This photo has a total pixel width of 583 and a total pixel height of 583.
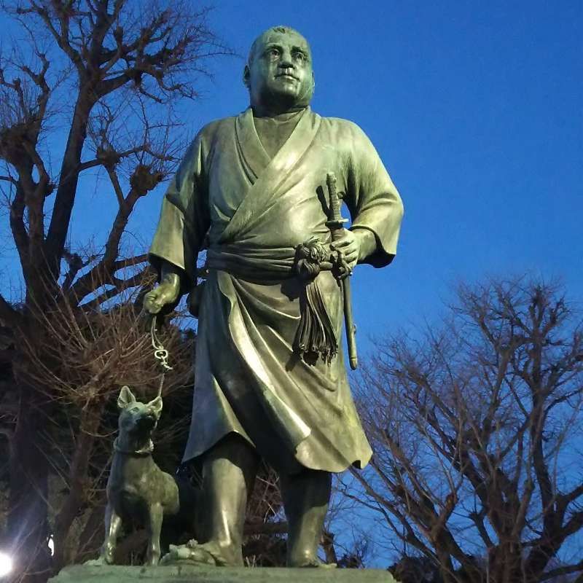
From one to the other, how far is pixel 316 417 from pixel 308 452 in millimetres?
156

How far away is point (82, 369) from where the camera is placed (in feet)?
43.3

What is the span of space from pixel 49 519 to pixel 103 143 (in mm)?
6320

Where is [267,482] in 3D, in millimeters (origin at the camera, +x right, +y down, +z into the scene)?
(-326, 2621, 12688)

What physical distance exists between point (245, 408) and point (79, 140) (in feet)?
43.8

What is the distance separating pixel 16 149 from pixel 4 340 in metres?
3.17

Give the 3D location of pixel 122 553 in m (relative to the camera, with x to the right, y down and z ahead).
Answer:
(-1.99, 3.09, 10.87)

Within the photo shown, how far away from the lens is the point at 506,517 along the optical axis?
15.0 meters

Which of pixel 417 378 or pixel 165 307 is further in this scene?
pixel 417 378

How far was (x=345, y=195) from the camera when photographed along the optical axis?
4.62 metres

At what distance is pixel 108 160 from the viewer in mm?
15789

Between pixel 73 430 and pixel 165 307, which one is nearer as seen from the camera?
pixel 165 307

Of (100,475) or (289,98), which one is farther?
(100,475)

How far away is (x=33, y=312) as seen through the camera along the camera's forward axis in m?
14.1

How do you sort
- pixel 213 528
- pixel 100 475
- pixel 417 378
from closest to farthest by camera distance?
pixel 213 528 < pixel 100 475 < pixel 417 378

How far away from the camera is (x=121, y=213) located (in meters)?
15.2

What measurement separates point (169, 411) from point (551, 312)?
798cm

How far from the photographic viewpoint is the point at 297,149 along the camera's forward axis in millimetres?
4426

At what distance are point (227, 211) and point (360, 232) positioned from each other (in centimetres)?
64

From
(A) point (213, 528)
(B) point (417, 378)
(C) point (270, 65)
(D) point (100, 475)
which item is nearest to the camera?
(A) point (213, 528)

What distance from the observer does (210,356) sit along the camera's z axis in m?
4.13

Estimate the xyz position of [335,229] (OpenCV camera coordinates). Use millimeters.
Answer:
(204, -288, 4266)

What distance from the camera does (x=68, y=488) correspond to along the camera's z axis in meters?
14.1
